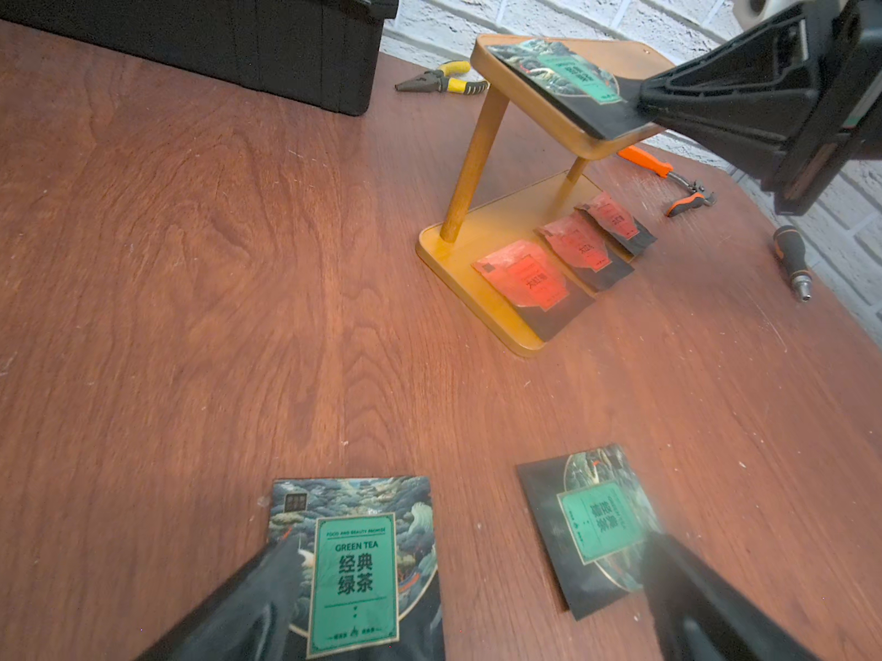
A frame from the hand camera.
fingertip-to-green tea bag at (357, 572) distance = 10.8 cm.
